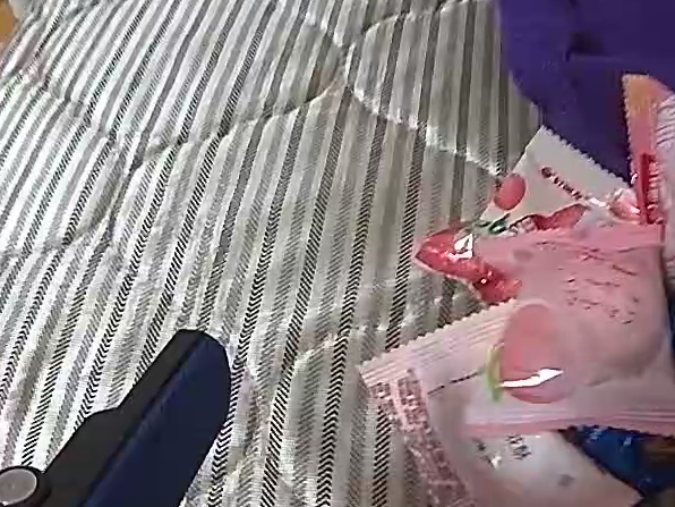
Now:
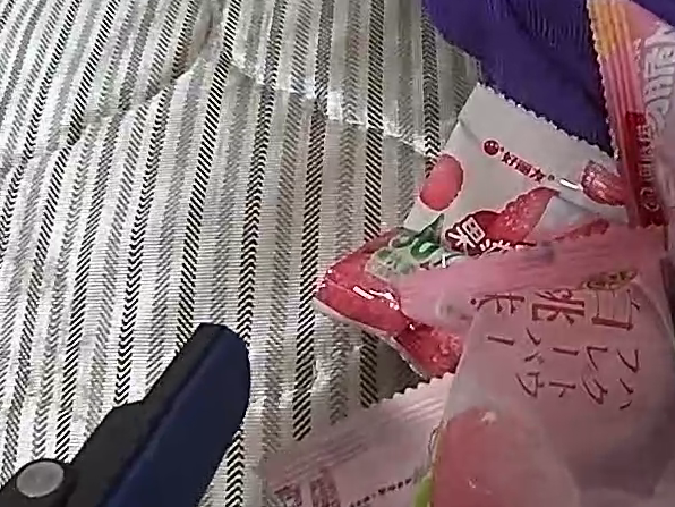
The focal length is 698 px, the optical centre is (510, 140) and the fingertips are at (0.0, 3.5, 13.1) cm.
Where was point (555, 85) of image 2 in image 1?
[596, 133]
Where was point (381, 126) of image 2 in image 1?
[465, 153]
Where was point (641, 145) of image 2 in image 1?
[651, 176]
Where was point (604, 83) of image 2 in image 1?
[629, 132]
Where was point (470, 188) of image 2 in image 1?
[529, 198]
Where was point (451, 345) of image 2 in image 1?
[510, 293]
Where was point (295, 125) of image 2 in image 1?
[401, 144]
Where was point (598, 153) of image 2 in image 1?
[621, 183]
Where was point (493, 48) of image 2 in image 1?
[554, 105]
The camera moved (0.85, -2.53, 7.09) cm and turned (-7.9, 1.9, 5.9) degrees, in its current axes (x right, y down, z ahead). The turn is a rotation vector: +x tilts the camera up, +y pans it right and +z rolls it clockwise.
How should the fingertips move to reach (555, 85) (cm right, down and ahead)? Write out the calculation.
Same point in image 1: (596, 133)
Lens distortion: small
Without the rotation = (596, 133) rotated by (7.9, -1.9, -5.9) degrees = (567, 29)
Shift in y = 29 − 85 = -56 px
Pixels from centre = 29 − 140 = -111 px
Depth = (focal length × move down − pixels from centre × move ahead) ÷ shift = (698 × (-2.53) − (-111) × 7.09) ÷ (-56) = (-1765.94 − (-786.99)) ÷ (-56) = -978.95 ÷ (-56) = 17.5 cm
Right of the camera = (x − centre x) × depth ÷ focal length = (555 − 510) × 17.5 ÷ 698 = 1.1 cm
Down from the camera = (y − centre y) × depth ÷ focal length = (85 − 140) × 17.5 ÷ 698 = -1.4 cm
From the fingertips = (right, down, depth) − fingertips = (1.1, -1.4, 17.5) − (0.0, 3.5, 13.1) = (1.1, -4.9, 4.4) cm
Is that point where the fingertips would close? no
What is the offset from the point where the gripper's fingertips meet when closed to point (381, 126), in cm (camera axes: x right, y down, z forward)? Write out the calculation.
Same point in image 1: (465, 153)
Lens distortion: small
Without the rotation = (465, 153) rotated by (7.9, -1.9, -5.9) degrees = (438, 62)
Shift in y = 62 − 126 = -64 px
Pixels from centre = 62 − 140 = -78 px
Depth = (focal length × move down − pixels from centre × move ahead) ÷ shift = (698 × (-2.53) − (-78) × 7.09) ÷ (-64) = (-1765.94 − (-553.02)) ÷ (-64) = -1212.92 ÷ (-64) = 19.0 cm
Right of the camera = (x − centre x) × depth ÷ focal length = (381 − 510) × 19.0 ÷ 698 = -3.5 cm
Down from the camera = (y − centre y) × depth ÷ focal length = (126 − 140) × 19.0 ÷ 698 = -0.4 cm
From the fingertips = (right, down, depth) − fingertips = (-3.5, -0.4, 19.0) − (0.0, 3.5, 13.1) = (-3.5, -3.9, 5.9) cm
Is that point where the fingertips would close? no
